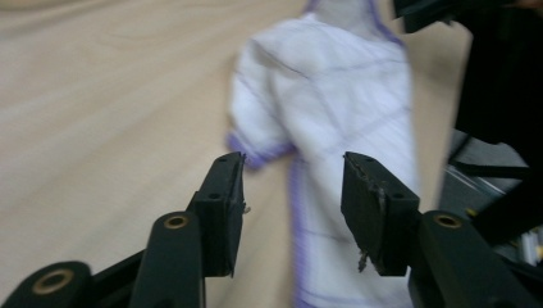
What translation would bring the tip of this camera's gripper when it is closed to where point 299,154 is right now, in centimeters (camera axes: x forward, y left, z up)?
(7.1, -0.8, 0.6)

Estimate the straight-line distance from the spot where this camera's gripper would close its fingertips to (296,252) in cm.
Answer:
5.5

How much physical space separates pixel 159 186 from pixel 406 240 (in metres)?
0.12

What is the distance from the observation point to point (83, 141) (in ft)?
0.47

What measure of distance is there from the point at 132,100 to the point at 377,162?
5.71 inches

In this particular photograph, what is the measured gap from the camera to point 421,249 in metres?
0.07

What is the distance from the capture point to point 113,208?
0.426 feet

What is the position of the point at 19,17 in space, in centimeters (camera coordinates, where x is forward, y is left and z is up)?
(17.9, 16.2, 8.8)

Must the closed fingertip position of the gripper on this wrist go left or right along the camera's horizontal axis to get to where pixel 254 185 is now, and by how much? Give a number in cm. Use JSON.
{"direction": "left", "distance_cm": 2.0}

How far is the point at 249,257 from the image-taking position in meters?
0.14

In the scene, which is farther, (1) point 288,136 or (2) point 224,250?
(1) point 288,136

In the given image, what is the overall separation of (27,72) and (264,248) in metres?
0.17

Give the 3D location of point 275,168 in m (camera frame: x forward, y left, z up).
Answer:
(0.171, -0.004, -0.010)

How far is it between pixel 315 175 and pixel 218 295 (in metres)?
0.08

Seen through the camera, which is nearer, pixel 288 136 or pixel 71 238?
pixel 71 238

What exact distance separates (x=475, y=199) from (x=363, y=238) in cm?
140.6

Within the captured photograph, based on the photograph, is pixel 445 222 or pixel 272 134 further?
pixel 272 134

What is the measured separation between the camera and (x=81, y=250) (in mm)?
116

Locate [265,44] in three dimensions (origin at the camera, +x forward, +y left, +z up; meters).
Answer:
(0.202, 0.003, 0.079)

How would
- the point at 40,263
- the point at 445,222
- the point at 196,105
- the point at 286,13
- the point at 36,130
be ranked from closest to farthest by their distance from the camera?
the point at 445,222 → the point at 40,263 → the point at 36,130 → the point at 196,105 → the point at 286,13

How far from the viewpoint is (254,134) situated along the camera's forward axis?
0.18 meters

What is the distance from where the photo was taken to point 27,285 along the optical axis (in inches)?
1.99

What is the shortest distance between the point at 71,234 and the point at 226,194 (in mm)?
90

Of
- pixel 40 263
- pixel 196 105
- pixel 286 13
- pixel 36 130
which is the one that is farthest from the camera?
pixel 286 13

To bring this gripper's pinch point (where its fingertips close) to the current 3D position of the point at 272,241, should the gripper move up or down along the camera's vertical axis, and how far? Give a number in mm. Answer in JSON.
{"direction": "down", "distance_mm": 39}

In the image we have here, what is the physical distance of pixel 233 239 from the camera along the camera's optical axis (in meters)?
0.08

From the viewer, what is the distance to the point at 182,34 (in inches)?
8.60
